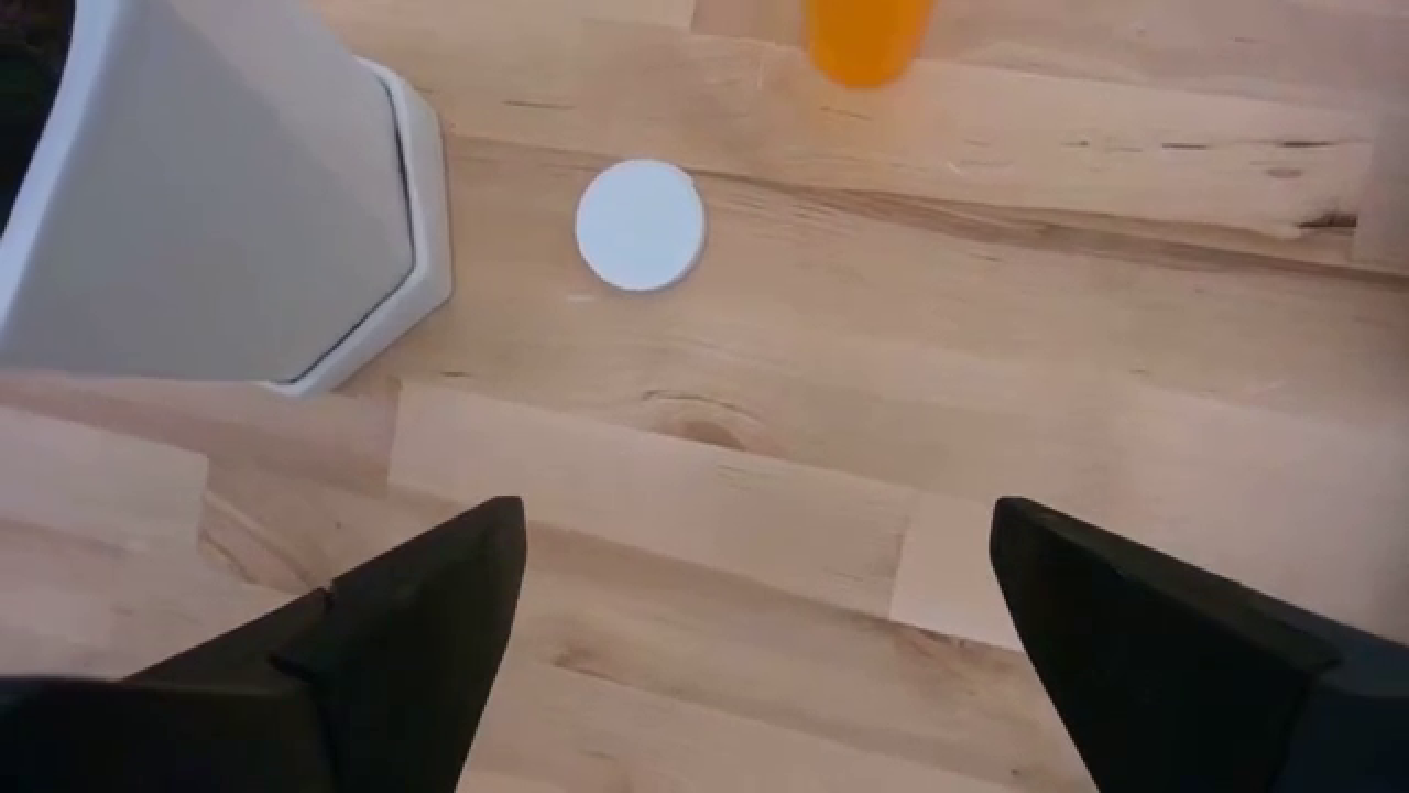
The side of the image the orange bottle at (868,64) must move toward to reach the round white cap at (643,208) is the left.
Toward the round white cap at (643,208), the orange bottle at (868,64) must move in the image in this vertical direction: down.
